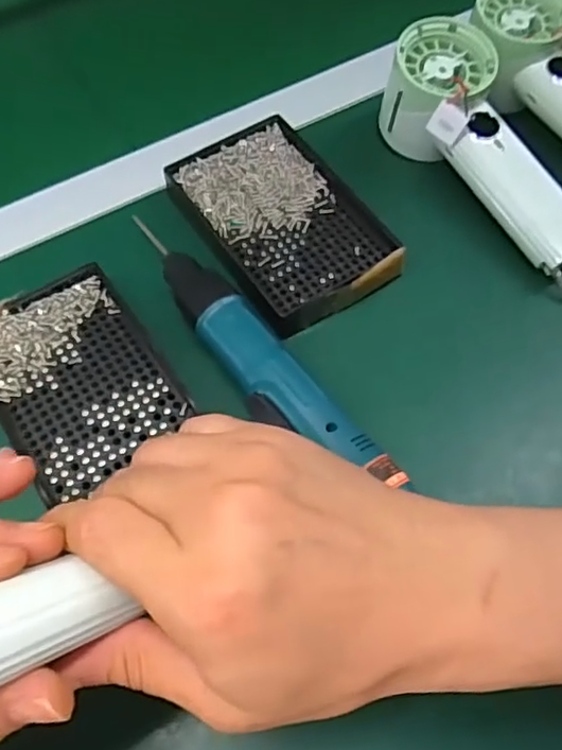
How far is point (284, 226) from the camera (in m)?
0.389
